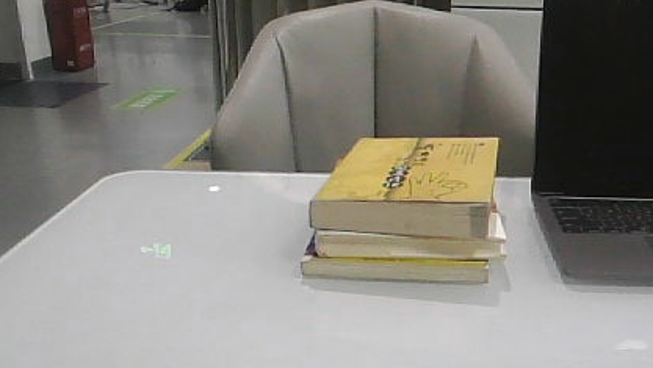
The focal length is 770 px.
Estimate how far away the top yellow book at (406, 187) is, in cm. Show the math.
Actual size ≈ 14.4 cm
Endpoints: (321, 187), (492, 187)
Size in the image = 492 - 321 = 171 px
Depth = focal length · actual size / size in the image = 770 · 14.4 / 171 = 64.8 cm
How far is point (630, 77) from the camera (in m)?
0.78
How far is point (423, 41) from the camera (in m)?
1.14
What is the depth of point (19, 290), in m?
0.61
